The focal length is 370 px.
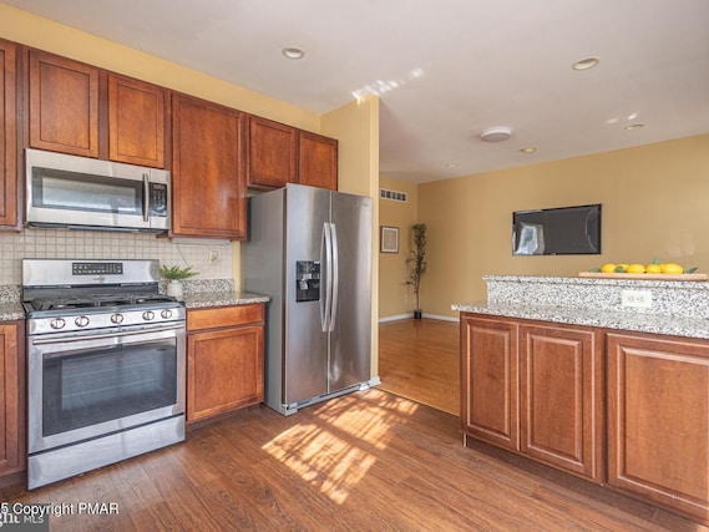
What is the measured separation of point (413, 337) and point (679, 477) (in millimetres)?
4149

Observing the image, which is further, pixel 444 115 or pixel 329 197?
pixel 444 115

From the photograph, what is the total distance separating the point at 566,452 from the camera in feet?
6.24

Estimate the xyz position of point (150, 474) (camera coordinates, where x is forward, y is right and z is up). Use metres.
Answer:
(2.10, -1.14, -1.16)

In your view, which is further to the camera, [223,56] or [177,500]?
[223,56]

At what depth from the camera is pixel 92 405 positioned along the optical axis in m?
2.14

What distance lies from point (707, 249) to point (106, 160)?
6245mm

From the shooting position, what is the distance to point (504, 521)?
66.7 inches

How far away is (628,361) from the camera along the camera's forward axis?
170 cm

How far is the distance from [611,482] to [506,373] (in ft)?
2.18

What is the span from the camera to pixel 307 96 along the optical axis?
11.6 ft

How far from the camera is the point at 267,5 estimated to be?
2.28 m

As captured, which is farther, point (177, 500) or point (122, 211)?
point (122, 211)

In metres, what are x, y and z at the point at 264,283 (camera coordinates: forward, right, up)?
(3.06, -0.73, -0.14)

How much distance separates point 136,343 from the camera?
2274 millimetres

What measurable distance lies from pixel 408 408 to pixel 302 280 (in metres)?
1.34

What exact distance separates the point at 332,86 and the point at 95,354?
8.94ft

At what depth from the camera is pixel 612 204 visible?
518 cm

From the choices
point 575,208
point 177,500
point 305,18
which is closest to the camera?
point 177,500

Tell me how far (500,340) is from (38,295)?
2.84 metres

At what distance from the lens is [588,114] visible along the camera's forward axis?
389 centimetres

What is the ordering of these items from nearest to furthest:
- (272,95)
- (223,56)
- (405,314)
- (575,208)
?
(223,56) < (272,95) < (575,208) < (405,314)

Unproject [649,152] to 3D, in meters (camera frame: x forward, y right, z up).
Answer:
(4.85, 3.91, 1.50)
